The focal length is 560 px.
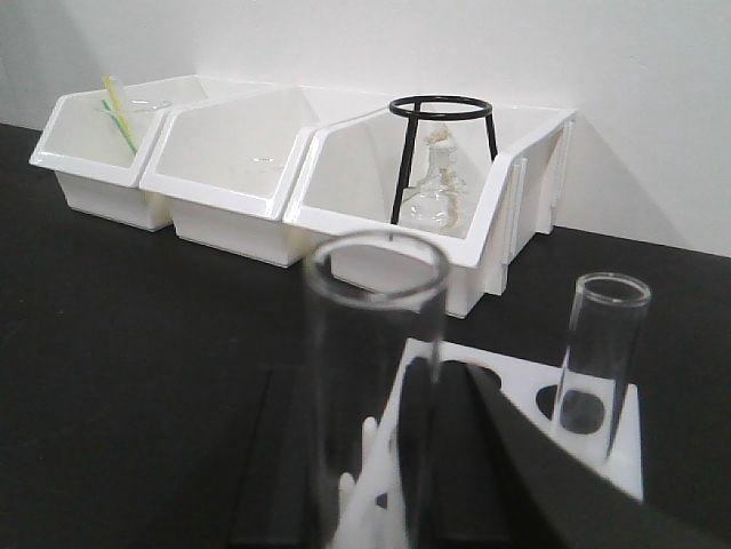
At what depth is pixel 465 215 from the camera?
0.48m

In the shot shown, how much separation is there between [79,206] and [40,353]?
276mm

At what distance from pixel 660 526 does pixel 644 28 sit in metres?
0.50

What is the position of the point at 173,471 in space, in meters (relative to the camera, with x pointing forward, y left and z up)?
(0.274, 0.093, -0.104)

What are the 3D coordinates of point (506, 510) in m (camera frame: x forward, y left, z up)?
(0.074, -0.018, -0.033)

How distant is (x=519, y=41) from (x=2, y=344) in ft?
1.56

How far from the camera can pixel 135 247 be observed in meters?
0.51

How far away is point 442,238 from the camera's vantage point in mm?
367

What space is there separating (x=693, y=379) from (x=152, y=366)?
32.8 centimetres

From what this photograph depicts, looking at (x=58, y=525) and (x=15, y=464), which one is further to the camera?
(x=15, y=464)

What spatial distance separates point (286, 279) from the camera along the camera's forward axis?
1.483ft

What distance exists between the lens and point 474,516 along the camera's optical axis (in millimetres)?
74

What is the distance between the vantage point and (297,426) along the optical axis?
8.9 cm

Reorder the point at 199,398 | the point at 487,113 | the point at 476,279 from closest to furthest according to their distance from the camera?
the point at 199,398, the point at 476,279, the point at 487,113

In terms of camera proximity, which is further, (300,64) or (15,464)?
(300,64)

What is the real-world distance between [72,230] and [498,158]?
0.42 m

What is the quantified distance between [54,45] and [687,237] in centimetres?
87.5

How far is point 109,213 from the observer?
0.57 meters

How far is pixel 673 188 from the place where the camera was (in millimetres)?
497

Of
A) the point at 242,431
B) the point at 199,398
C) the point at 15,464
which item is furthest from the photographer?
the point at 199,398

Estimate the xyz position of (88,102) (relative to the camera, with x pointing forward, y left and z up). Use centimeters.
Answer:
(60.1, 29.3, 16.2)

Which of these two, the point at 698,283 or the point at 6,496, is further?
the point at 698,283

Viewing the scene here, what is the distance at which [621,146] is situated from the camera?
506 mm
